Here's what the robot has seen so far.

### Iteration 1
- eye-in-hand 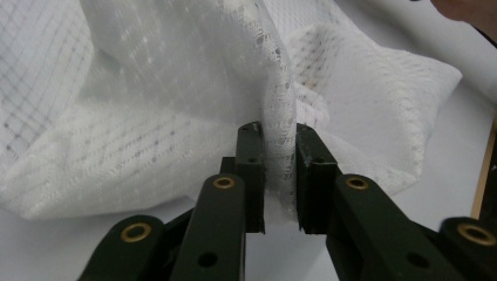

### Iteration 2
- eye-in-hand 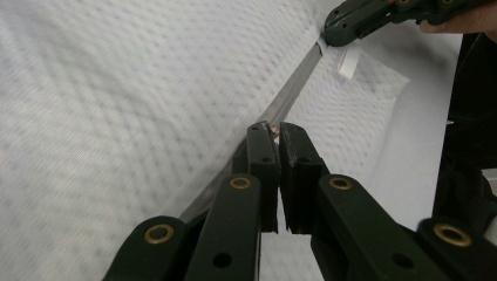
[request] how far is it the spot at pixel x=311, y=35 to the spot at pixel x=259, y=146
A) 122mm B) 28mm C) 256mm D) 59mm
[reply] A
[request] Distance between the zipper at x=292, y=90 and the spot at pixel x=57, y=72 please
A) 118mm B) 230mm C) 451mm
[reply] A
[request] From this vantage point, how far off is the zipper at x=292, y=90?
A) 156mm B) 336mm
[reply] A
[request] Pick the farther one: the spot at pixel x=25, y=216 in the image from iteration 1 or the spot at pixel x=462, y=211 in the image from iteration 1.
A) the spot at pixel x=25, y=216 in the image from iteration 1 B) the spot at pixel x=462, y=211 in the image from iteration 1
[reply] B
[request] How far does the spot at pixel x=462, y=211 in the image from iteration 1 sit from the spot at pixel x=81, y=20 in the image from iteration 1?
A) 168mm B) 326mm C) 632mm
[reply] B
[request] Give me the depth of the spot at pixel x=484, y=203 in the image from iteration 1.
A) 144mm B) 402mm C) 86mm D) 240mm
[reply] D
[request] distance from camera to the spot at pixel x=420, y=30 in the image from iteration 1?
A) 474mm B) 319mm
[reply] B
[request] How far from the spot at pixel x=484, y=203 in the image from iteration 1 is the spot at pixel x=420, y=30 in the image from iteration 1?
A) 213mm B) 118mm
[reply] A
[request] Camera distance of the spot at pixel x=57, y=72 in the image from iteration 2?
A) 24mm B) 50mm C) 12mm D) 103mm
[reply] D
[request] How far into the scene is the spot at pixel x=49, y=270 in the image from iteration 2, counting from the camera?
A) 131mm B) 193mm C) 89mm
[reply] C
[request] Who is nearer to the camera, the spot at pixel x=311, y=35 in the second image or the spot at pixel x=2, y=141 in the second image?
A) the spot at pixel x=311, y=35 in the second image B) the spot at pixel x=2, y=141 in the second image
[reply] B
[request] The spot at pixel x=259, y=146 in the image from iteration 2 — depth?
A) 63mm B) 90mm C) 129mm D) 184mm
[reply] B
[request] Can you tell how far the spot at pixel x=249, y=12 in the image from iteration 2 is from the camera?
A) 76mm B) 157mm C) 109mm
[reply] B
